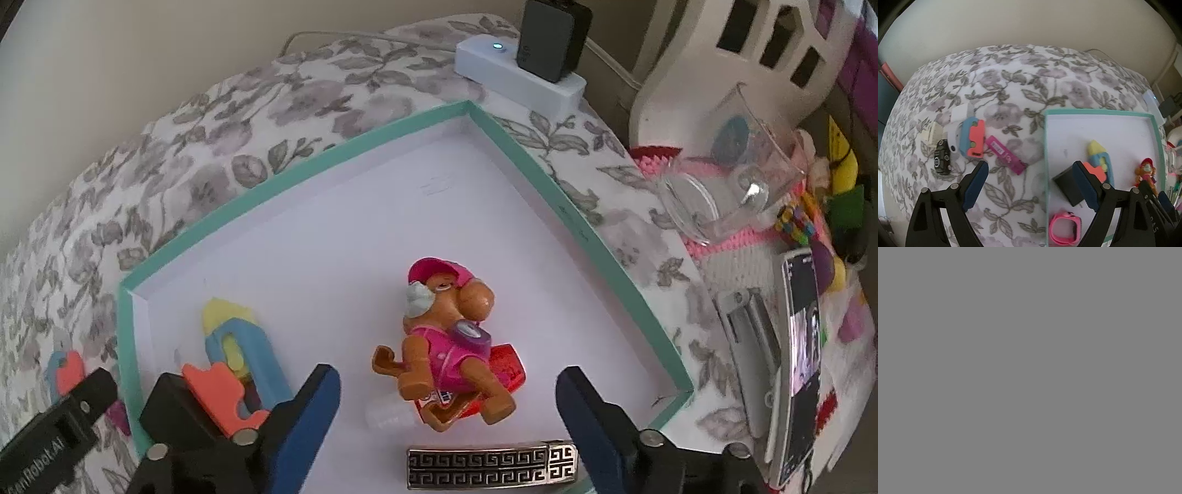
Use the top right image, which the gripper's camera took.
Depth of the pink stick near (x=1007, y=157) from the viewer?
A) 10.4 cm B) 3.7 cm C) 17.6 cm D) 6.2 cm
C) 17.6 cm
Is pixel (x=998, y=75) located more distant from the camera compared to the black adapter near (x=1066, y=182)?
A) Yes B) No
A) Yes
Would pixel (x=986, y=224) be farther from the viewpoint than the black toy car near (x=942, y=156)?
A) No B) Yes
A) No
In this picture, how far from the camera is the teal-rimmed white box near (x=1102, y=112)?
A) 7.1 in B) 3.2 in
A) 7.1 in
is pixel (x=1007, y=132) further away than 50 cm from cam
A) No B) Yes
A) No
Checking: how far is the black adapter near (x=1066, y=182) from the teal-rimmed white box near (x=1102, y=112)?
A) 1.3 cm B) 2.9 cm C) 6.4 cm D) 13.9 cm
D) 13.9 cm
